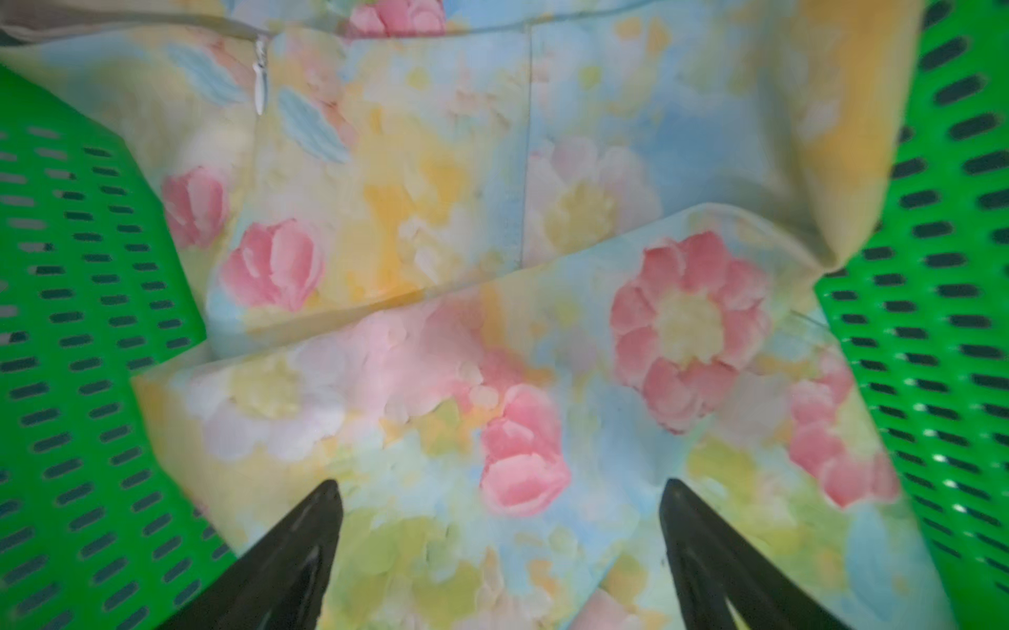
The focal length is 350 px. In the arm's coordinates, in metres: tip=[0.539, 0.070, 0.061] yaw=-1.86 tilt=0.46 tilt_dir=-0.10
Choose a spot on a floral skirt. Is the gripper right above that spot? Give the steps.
Floral skirt: at (435, 246)
Spot straight below the gripper: (508, 463)
Offset right in the picture ~ -0.029 m
Offset up in the picture ~ 0.072 m
Picture right, in the arm's axes = (cos(yaw), sin(yaw)) = (cos(-1.86), sin(-1.86)) = (-0.285, -0.958)
Picture up, in the arm's axes = (-sin(yaw), cos(yaw)) = (0.958, -0.285)
Move = offset right * picture right + offset up * picture up = -0.029 * (-0.285, -0.958) + 0.072 * (0.958, -0.285) = (0.077, 0.007) m
Target = tip + move = (0.539, 0.070) + (0.077, 0.007) = (0.616, 0.077) m
Distance to move = sqrt(0.077**2 + 0.007**2) = 0.077 m
Lined up (within 0.02 m)? 0.077 >= 0.02, so no
